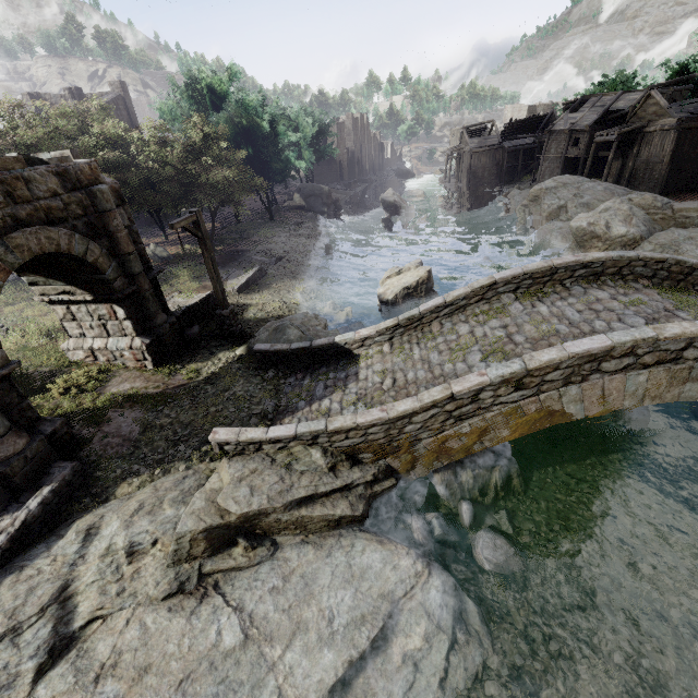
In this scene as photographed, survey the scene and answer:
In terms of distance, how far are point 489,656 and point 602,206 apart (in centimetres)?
2584

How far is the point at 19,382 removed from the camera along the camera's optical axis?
10.7 meters

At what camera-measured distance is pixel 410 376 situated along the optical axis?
9102mm

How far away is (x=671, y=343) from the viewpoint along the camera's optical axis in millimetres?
6152

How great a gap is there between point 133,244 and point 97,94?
40.2 m

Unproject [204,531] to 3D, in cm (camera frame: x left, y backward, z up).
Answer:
(268, -648, -339)

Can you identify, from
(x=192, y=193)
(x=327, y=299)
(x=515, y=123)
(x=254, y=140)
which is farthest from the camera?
(x=515, y=123)

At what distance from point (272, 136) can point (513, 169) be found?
44703 mm

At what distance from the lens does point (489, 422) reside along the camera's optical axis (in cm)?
738

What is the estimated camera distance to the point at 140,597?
20.5 ft

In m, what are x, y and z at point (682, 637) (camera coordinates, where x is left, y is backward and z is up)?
(-6.18, -6.48, -5.35)

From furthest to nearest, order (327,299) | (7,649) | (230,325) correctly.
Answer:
(327,299), (230,325), (7,649)

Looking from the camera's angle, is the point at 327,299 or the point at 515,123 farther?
the point at 515,123

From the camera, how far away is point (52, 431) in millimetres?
8258

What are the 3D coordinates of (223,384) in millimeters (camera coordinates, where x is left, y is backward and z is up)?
(3999, -11078, -1125)

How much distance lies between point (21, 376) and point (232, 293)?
9.25 meters

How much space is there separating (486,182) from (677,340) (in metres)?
62.6

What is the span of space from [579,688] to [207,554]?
6.96 metres

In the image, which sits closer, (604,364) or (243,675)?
(243,675)

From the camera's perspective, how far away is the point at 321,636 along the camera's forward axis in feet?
19.6

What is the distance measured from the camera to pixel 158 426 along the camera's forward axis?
31.5ft

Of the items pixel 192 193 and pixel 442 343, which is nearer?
pixel 442 343

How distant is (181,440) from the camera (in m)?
9.02
